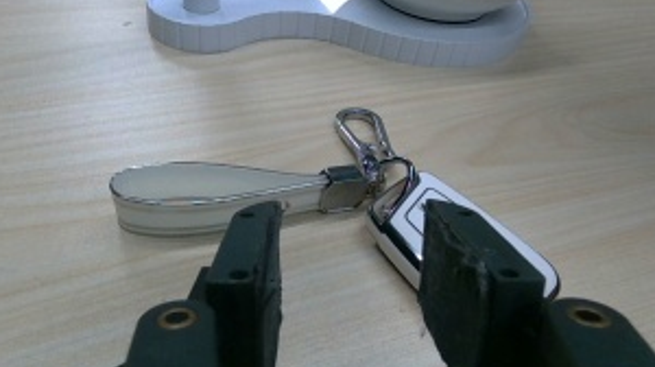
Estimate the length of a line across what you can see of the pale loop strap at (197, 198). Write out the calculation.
Real size ≈ 7.0 cm
Endpoints: (114, 198), (322, 198)
Size in pixels = 322 − 114 = 208 px
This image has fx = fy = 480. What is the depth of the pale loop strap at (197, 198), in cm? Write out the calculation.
Depth = focal length × real size / size in pixels = 480 × 7.0 / 208 = 16.2 cm
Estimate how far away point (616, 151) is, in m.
0.235
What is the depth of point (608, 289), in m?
0.172
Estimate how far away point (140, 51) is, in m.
0.241
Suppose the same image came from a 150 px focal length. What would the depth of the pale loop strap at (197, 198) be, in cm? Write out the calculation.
Depth = focal length × real size / size in pixels = 150 × 7.0 / 208 = 5.0 cm
